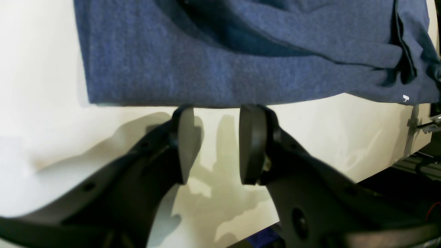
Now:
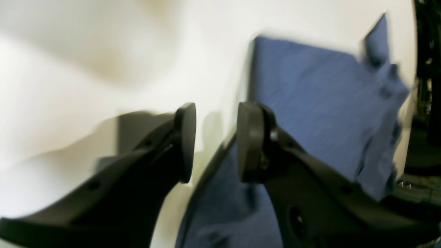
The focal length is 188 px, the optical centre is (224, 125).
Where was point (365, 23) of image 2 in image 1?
out of view
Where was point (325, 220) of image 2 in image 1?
on the gripper
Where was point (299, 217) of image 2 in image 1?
on the gripper
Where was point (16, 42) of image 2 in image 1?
out of view
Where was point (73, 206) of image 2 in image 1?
on the gripper
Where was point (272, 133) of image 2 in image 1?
on the gripper
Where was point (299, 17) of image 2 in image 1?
out of view
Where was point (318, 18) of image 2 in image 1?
out of view
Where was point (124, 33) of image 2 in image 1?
out of view
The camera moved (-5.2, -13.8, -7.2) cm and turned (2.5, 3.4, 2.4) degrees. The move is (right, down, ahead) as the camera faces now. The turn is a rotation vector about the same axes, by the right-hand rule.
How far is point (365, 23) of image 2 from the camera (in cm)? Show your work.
Match in image 1: out of view, so can't triangulate
Estimated depth ≈ 32.4 cm
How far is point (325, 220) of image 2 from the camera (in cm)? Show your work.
Match in image 1: it moves with the camera, so can't triangulate
Estimated depth ≈ 6.0 cm
